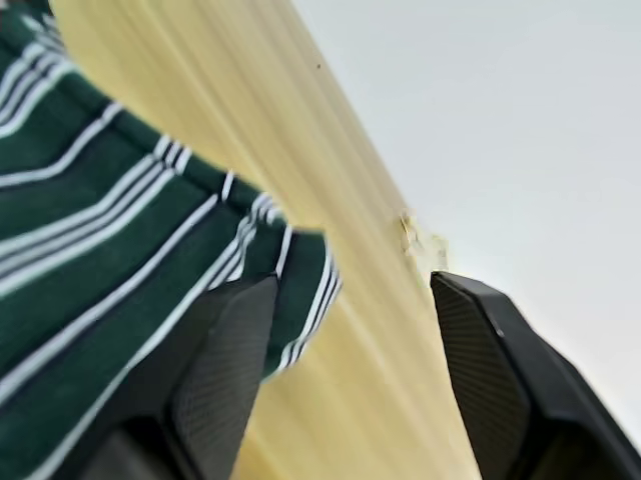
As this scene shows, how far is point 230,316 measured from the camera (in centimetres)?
6.9

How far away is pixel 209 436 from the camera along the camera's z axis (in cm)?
6.3

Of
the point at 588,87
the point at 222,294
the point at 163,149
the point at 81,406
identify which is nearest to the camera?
the point at 222,294

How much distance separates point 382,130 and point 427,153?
0.276ft

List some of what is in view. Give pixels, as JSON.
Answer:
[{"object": "T-shirt", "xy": [91, 259]}]

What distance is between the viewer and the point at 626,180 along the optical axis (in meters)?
0.441

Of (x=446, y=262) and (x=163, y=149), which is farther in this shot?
(x=446, y=262)

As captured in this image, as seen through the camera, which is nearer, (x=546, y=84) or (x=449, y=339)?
(x=449, y=339)

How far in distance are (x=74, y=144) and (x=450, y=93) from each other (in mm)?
482

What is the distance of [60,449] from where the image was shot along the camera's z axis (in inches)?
4.27

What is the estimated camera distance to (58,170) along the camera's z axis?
0.144 meters

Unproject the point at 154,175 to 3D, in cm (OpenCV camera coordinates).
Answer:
(-9.5, -4.6, 17.2)

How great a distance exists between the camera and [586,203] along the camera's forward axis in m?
0.463

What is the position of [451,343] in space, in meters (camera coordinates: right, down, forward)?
(0.036, 0.024, 0.085)

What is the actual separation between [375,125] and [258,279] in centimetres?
49.1

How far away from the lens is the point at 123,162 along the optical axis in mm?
164

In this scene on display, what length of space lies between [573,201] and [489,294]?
21.01 inches

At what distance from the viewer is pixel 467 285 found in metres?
0.079
